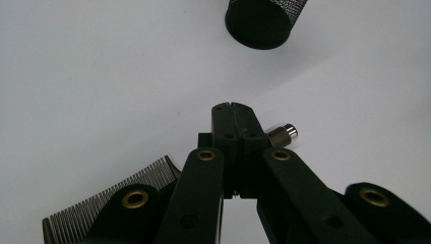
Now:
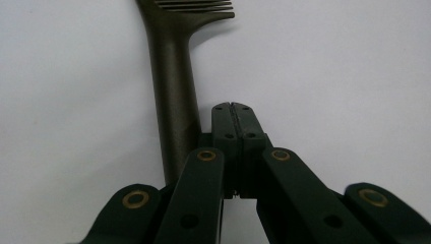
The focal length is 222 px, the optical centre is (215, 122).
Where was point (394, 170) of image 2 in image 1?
out of view
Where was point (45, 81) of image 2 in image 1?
hidden
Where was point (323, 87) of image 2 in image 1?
hidden
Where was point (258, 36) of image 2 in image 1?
hidden
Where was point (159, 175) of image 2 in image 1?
out of view
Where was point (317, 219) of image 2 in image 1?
on the gripper
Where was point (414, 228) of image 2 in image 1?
on the gripper
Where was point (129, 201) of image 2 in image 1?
on the gripper
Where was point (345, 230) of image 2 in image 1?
on the gripper
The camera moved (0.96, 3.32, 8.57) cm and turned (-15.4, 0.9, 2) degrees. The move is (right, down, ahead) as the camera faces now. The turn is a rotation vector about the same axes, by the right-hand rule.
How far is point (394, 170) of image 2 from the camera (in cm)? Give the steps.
Same point in image 1: out of view, so can't triangulate
Estimated depth ≈ 12.2 cm
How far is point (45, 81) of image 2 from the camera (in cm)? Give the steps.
Same point in image 1: hidden, so can't triangulate
Estimated depth ≈ 10.6 cm
